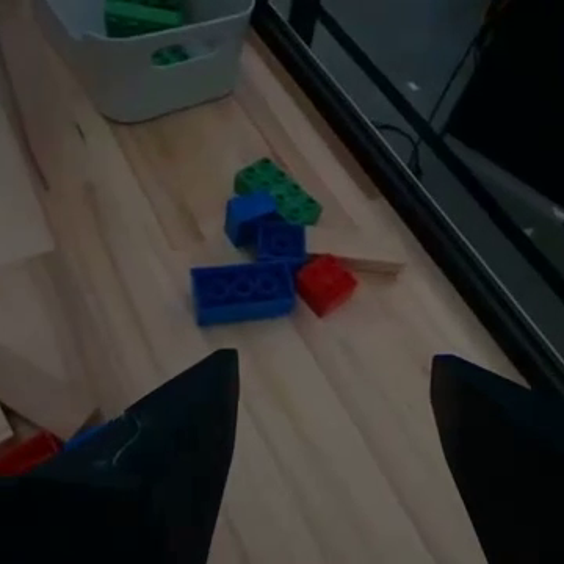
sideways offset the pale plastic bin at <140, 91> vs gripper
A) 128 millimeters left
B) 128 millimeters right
A)

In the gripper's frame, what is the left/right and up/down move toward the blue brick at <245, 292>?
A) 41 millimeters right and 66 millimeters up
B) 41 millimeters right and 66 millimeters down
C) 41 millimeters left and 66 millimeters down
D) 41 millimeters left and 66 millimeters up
C)

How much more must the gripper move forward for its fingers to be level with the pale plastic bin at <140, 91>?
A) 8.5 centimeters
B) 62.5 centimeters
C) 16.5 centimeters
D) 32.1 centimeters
D)

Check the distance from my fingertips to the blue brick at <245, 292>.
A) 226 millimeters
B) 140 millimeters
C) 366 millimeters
A)

